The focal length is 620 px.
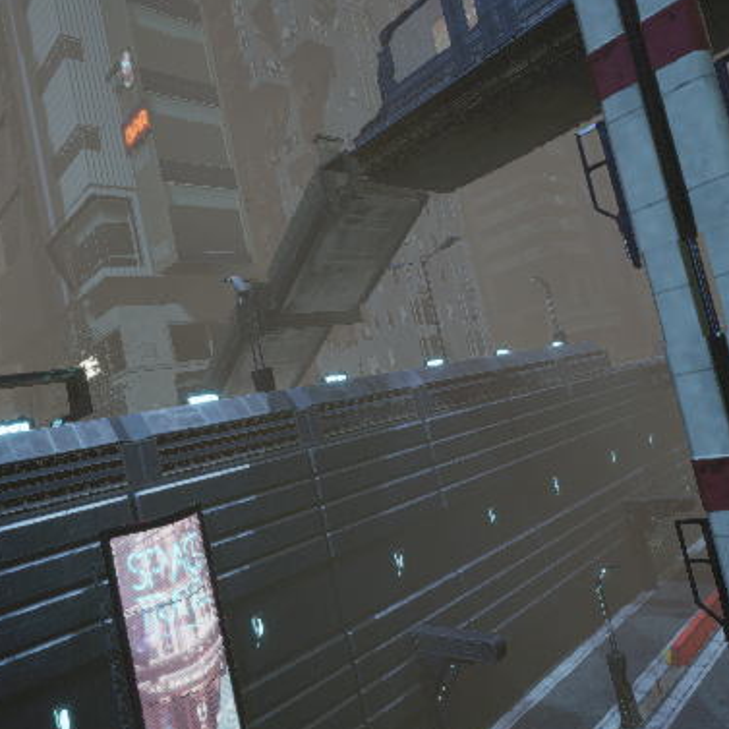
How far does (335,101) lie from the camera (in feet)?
167

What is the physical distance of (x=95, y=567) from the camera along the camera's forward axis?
15075mm

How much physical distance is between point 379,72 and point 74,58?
95.8 feet

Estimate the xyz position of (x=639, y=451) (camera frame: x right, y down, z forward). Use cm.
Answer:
(1659, 530, 3761)

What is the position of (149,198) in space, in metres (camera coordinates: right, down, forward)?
(-13.52, -10.42, 38.84)

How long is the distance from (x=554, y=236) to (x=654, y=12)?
58190 millimetres

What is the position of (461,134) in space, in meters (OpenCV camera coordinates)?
(2.88, -6.88, 18.66)

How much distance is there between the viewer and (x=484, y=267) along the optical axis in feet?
243

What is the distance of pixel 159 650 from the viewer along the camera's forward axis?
16.0 meters

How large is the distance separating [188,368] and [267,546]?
2337 cm

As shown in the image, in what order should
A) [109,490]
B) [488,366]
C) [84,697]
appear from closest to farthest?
[84,697], [109,490], [488,366]

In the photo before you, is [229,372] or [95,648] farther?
[229,372]

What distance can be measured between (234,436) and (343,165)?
986 cm

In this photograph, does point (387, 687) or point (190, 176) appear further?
point (190, 176)

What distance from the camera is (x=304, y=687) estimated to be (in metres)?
18.6

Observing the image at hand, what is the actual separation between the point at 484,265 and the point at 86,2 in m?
48.1

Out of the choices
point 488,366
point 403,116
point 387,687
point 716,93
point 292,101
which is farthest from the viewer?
point 292,101

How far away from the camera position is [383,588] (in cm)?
2151

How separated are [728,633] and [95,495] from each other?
49.4 feet

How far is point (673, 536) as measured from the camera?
38.4m

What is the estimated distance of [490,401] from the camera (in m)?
28.6

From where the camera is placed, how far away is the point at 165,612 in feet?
52.5

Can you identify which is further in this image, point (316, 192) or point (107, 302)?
point (107, 302)
